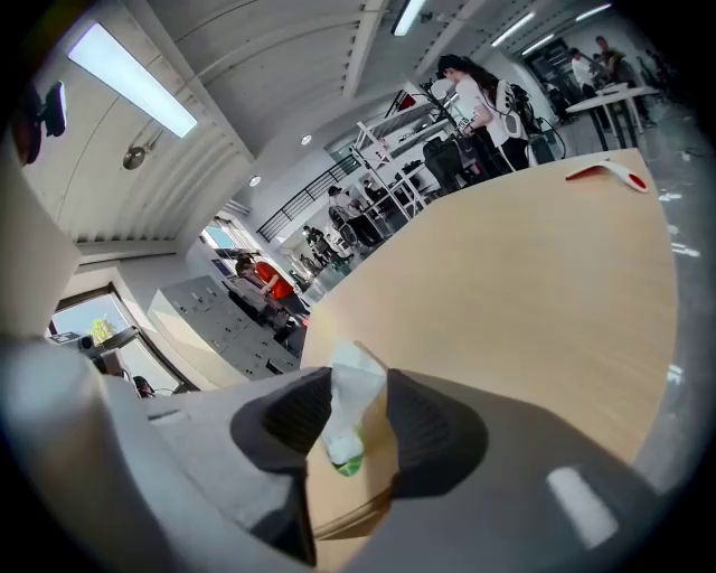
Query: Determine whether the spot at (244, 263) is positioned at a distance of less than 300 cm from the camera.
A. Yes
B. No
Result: A. Yes
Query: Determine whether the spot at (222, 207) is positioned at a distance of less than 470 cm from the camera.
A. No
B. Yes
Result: B. Yes
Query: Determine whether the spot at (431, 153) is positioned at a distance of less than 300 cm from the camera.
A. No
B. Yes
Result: B. Yes
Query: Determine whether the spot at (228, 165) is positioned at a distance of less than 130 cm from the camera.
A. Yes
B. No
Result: B. No
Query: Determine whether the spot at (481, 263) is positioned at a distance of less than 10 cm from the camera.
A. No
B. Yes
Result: A. No
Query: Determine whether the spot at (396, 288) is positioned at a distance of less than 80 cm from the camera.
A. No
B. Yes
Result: B. Yes
